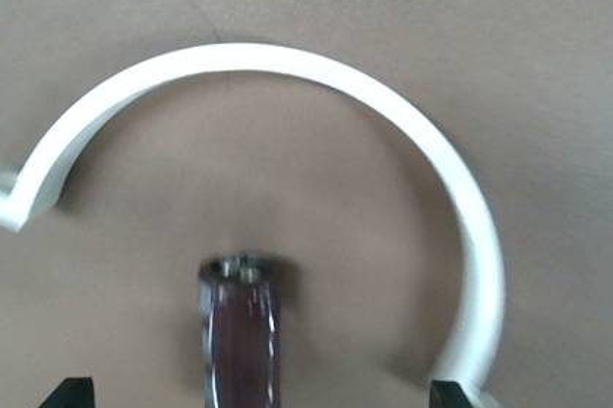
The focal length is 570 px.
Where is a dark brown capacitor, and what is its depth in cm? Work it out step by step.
Location: (239, 303)
Endpoints: (204, 352), (279, 348)
Span in pixels = sqrt((279 - 204)**2 + (352 - 348)**2) = 75 px
Actual span ~ 2.5 cm
Depth = focal length * actual span / span in pixels = 570 * 2.5 / 75 = 19.0 cm
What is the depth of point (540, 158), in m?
0.187
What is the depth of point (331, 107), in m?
0.187
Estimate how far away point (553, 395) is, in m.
0.208
